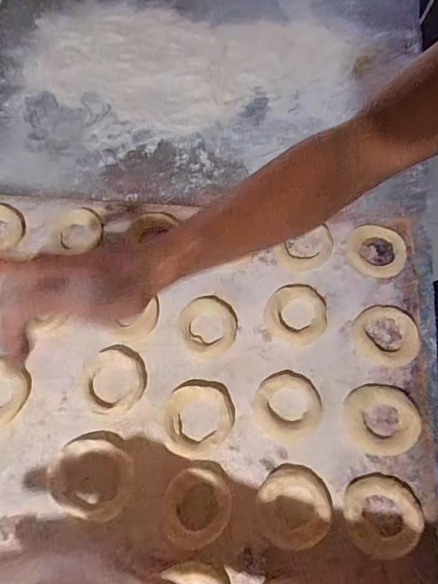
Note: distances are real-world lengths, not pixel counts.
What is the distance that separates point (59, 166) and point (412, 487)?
530 mm

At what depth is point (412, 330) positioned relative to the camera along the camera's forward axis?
0.446 meters

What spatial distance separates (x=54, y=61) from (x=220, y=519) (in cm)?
64.1

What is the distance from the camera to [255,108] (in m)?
0.610

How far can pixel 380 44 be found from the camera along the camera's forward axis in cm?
62.8

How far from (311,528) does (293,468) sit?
0.048 m

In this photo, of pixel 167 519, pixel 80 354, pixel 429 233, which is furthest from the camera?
pixel 429 233

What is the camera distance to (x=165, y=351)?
454 millimetres

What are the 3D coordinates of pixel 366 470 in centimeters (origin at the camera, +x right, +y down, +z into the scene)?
(13.1, 15.8, 40.3)

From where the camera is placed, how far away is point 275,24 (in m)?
0.670

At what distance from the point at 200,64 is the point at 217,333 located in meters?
0.397

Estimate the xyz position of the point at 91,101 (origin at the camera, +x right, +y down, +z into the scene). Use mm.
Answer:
(-176, -262, 629)

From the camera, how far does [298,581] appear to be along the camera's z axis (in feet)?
1.203

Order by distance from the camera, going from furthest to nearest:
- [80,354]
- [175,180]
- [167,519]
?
[175,180] > [80,354] > [167,519]

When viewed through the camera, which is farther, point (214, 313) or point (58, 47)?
point (58, 47)

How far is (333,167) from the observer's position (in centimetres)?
37.0

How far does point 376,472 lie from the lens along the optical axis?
0.401m

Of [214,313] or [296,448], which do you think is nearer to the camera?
[296,448]

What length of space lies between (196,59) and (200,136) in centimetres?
13.1

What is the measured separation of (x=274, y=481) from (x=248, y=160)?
0.375 metres

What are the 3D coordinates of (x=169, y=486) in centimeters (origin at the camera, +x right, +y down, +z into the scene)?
(-4.3, 16.8, 39.6)

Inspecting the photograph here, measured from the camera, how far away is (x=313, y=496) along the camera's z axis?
0.388 meters

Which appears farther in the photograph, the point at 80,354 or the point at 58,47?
the point at 58,47
